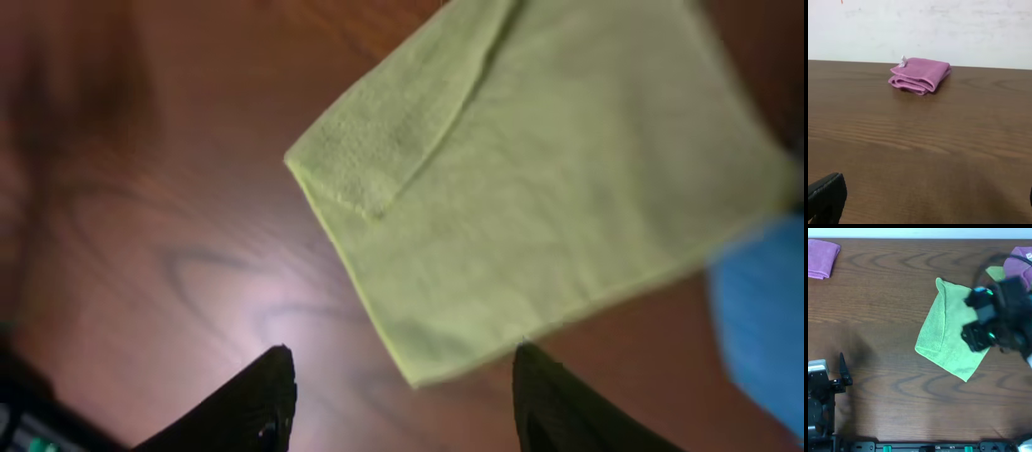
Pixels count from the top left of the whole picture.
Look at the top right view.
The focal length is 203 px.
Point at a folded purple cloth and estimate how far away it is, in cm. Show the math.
Position in the image: (920, 74)
Endpoints: (892, 71), (942, 80)
Apparent span = √((942 - 892)² + (80 - 71)²) = 51 px
Real span ≈ 11.9 cm
Depth = focal length × real span / apparent span = 203 × 11.9 / 51 = 47.4 cm
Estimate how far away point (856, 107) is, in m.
0.44
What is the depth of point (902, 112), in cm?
41.9
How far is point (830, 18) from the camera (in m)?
0.63
